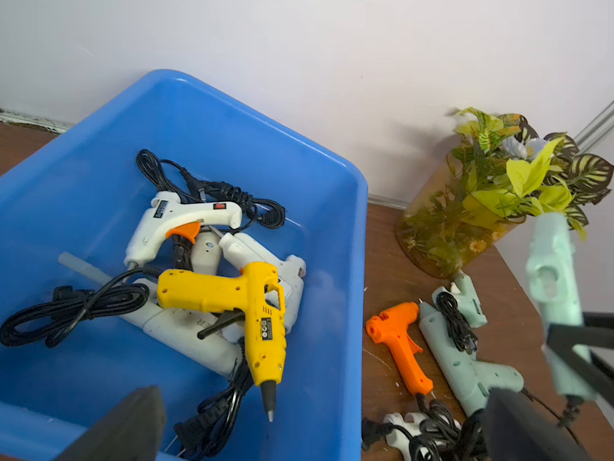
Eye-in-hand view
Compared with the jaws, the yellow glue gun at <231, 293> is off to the left.
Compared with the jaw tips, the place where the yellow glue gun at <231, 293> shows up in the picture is higher.
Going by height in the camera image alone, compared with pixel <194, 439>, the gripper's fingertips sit higher.
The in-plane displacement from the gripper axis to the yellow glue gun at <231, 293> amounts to 7.9 cm left and 12.4 cm down.
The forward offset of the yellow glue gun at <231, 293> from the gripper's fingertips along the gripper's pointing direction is 18.1 cm.
